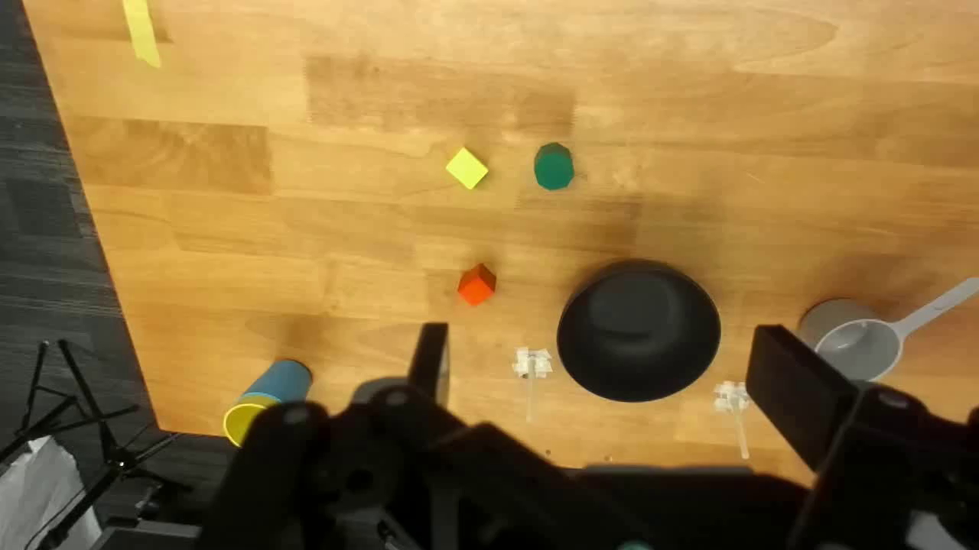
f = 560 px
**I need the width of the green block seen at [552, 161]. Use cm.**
Close to 3.6 cm.

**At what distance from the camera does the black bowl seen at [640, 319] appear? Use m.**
0.657 m from the camera.

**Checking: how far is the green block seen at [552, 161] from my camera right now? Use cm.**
54.0 cm from the camera.

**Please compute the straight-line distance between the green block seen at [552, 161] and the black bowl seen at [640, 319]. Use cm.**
About 23.0 cm.

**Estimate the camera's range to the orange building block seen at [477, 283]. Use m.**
0.618 m or so.

